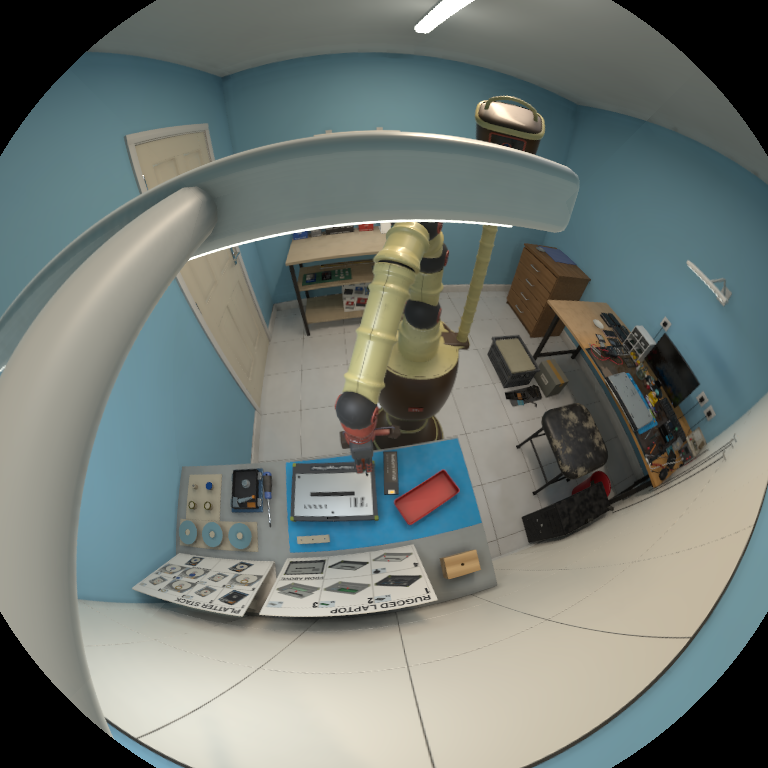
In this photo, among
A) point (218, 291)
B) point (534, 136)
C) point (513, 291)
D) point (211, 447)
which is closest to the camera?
point (534, 136)

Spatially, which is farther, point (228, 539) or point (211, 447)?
point (211, 447)

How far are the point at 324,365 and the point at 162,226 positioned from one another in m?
2.323

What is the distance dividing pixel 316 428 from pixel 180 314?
1240 mm

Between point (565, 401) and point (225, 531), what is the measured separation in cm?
260.7

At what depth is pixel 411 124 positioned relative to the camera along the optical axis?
1.432 m

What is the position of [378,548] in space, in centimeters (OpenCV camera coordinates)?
(-1.8, 53.0, 75.6)

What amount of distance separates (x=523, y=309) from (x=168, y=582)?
3.286m

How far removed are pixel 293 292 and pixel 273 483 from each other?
227.4 cm

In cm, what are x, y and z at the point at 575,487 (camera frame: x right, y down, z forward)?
(144.5, 78.1, 156.7)

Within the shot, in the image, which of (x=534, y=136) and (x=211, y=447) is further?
(x=211, y=447)

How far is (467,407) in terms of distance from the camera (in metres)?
2.043

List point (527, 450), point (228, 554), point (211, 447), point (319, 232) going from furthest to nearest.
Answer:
point (319, 232)
point (527, 450)
point (211, 447)
point (228, 554)

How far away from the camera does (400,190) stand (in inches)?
1.86

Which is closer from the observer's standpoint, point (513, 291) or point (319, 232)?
point (319, 232)

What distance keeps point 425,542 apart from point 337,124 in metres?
2.642

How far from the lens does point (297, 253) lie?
1.892 m

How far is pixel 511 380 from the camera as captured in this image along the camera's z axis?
81.02 inches

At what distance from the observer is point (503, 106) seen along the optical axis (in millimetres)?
346

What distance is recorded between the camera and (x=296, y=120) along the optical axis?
127.1cm

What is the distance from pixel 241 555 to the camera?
0.709 m

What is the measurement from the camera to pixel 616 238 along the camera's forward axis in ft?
4.802

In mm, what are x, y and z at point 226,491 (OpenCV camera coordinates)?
(-598, 408, 844)
